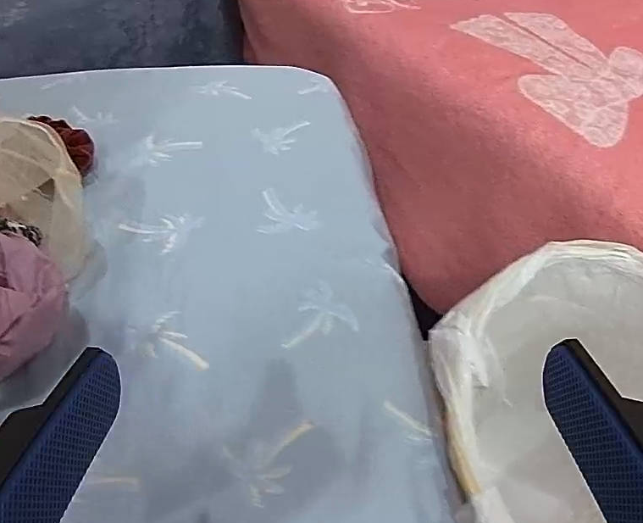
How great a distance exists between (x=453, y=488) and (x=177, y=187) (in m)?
0.267

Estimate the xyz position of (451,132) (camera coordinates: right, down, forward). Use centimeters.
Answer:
(11.4, -11.2, 44.2)

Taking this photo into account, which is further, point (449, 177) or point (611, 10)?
point (611, 10)

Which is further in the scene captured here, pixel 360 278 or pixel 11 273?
pixel 360 278

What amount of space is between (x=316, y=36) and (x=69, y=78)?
0.274 metres

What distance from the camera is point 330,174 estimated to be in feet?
1.268

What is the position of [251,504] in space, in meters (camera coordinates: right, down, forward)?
(-0.033, 0.115, 0.228)

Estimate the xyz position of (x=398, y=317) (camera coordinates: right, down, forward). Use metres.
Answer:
(0.046, 0.034, 0.311)

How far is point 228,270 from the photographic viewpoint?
1.050 ft

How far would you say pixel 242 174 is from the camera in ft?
1.247

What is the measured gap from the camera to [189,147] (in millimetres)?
394

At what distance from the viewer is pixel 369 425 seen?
0.855 feet

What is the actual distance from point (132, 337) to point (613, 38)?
0.615 metres

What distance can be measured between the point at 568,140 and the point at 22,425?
1.339 feet

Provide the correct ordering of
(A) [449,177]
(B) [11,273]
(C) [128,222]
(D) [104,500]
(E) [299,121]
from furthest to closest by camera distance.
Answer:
(A) [449,177]
(E) [299,121]
(C) [128,222]
(B) [11,273]
(D) [104,500]

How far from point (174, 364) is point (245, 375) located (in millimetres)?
39

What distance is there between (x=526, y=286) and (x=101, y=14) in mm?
646

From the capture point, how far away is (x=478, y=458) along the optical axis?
23.8 centimetres

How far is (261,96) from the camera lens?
17.72 inches

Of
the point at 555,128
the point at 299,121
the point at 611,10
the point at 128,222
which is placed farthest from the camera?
the point at 611,10

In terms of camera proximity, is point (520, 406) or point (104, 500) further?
point (520, 406)

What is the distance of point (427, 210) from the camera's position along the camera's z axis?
502mm

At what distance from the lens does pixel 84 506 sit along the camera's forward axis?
215mm
